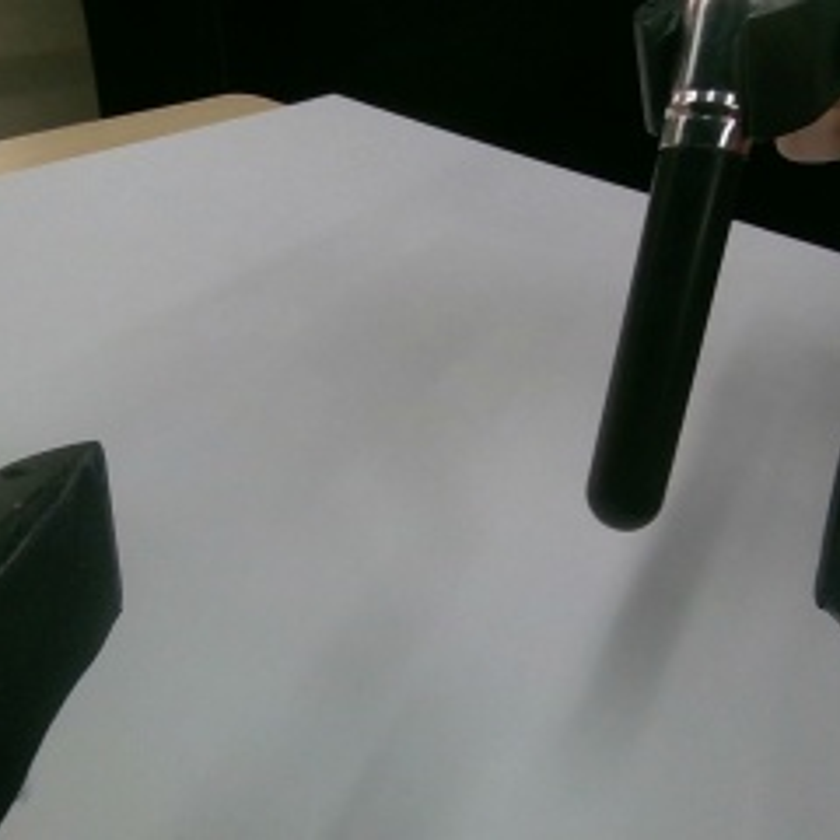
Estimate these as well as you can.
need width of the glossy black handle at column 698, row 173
roughly 0.015 m
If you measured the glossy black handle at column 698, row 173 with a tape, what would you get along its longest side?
roughly 0.075 m
